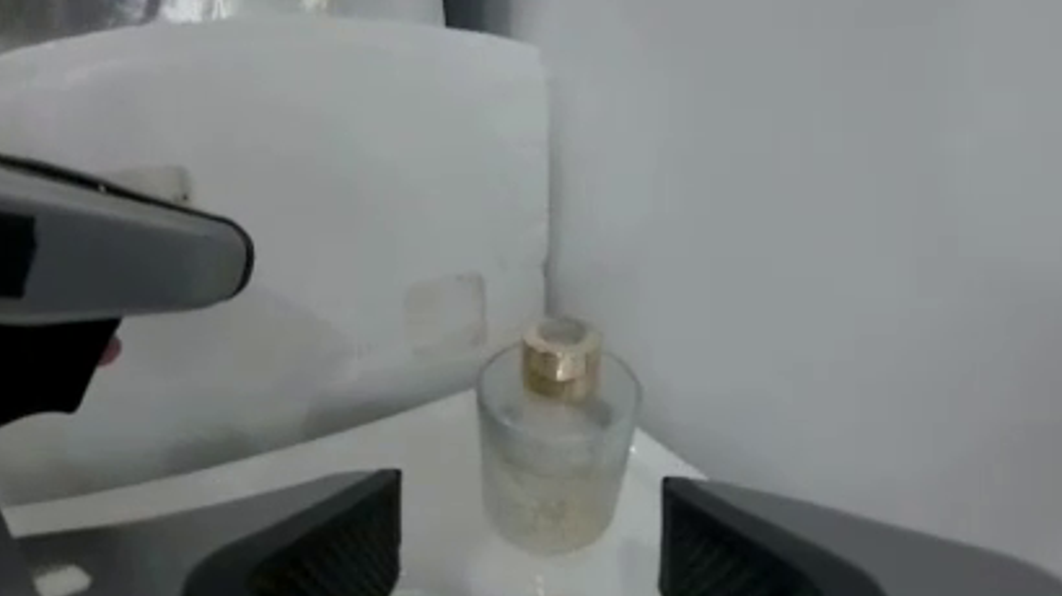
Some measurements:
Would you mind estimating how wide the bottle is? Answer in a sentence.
To grasp the bottle, the gripper must open about 2.3 inches.
